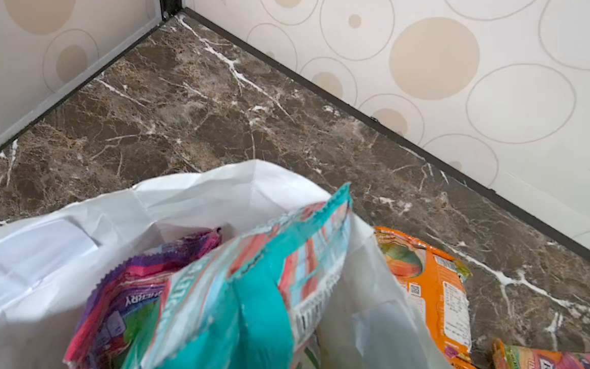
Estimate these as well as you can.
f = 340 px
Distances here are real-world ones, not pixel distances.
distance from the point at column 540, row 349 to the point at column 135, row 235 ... 0.45m
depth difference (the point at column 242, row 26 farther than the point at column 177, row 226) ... 0.42m
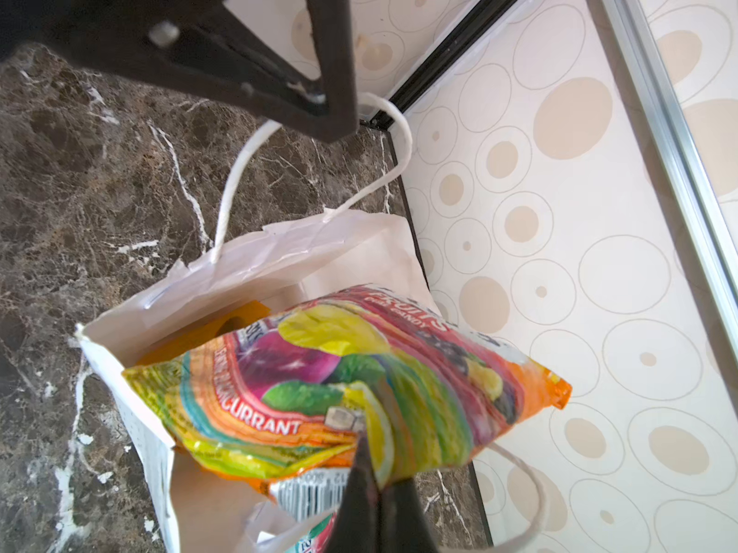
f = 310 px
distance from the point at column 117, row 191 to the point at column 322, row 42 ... 0.40m
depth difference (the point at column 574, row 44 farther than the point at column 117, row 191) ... 0.06m
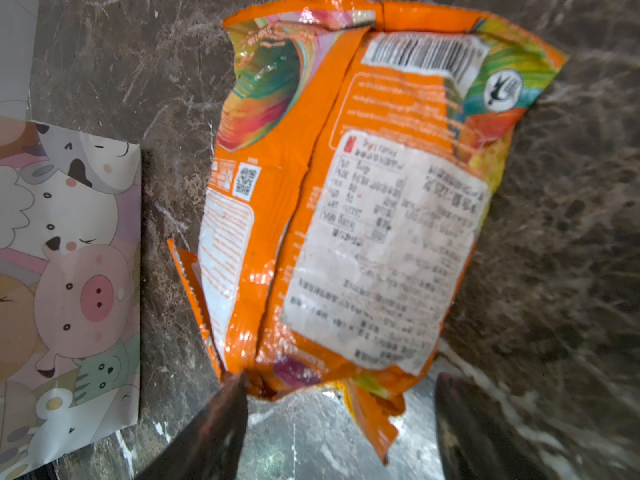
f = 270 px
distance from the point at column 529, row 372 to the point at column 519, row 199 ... 0.05m
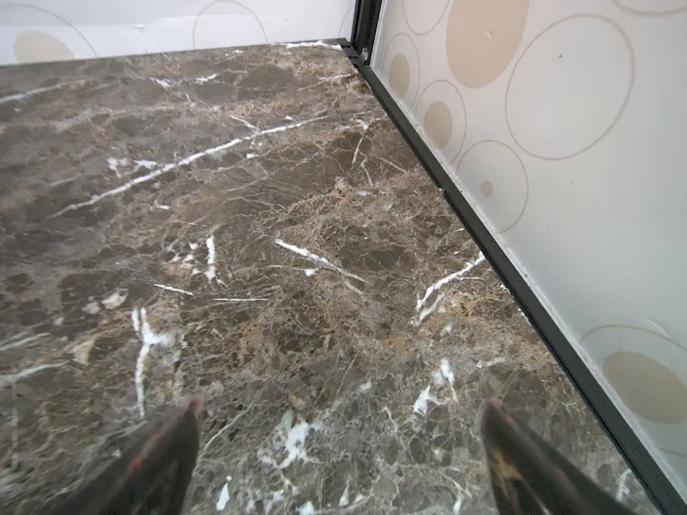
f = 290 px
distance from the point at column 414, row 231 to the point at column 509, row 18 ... 0.21m
